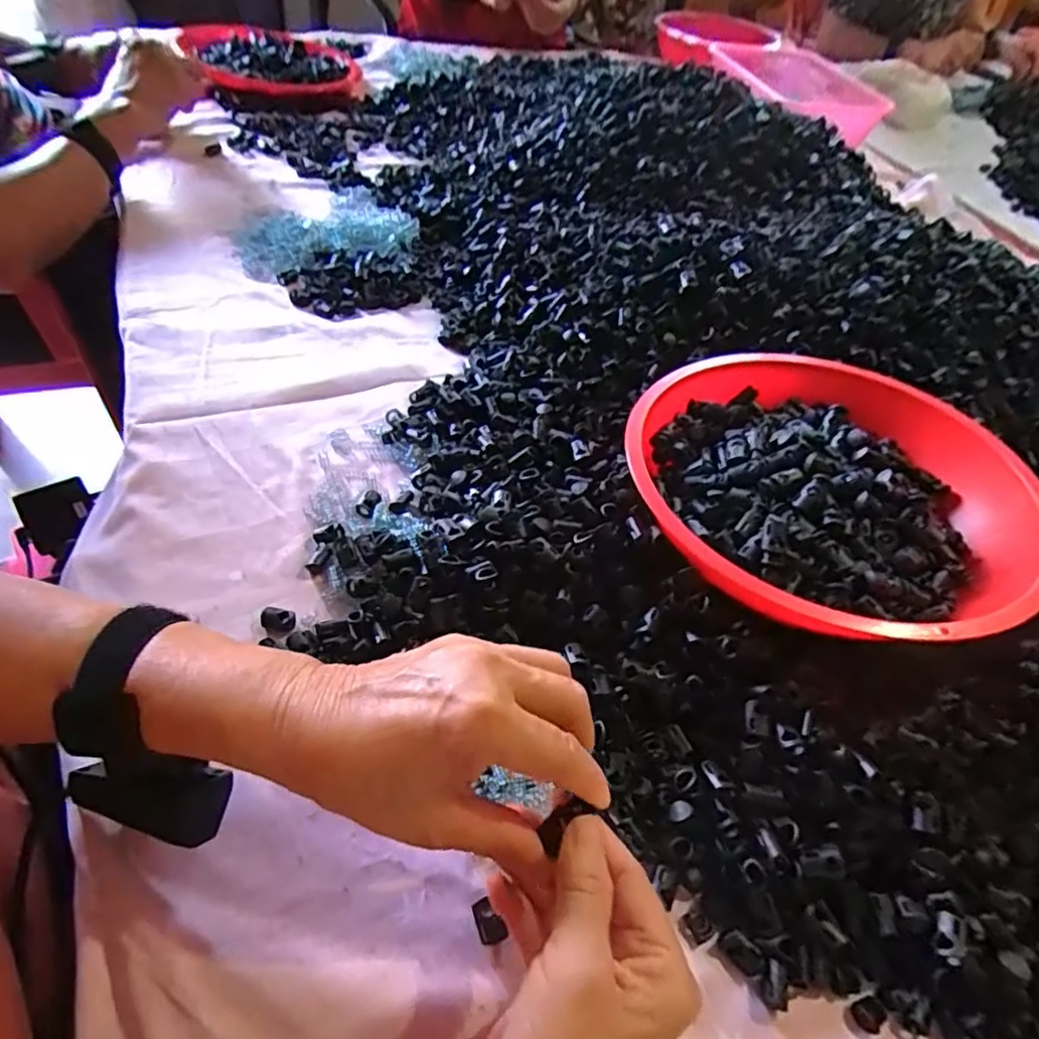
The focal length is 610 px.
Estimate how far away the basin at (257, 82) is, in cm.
91.0
